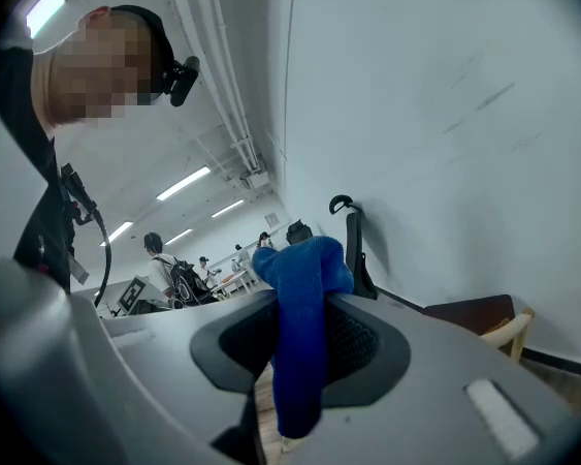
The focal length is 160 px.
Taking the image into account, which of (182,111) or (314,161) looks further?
(182,111)

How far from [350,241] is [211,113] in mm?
3323

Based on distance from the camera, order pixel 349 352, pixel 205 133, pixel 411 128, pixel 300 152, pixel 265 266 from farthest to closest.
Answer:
pixel 205 133, pixel 300 152, pixel 411 128, pixel 265 266, pixel 349 352

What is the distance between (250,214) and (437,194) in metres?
6.589

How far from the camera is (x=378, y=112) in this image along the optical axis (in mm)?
489

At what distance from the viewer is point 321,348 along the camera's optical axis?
9.2cm

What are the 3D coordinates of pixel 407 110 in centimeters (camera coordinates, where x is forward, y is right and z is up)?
(37.0, 41.9, 43.3)

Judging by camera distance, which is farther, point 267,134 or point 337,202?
point 267,134

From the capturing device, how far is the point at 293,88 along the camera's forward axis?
948 millimetres

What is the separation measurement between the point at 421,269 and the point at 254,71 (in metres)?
2.622

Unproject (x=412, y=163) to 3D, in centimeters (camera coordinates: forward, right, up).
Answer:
(49.7, 50.5, 27.6)

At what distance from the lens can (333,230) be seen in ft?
6.736

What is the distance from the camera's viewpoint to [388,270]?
3.930ft

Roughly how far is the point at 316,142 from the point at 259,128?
2216 mm

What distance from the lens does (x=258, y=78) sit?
4.462 feet

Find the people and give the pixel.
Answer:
[165,266]

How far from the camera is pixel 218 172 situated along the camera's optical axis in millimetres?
4276

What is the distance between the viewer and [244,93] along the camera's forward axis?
206.6 centimetres
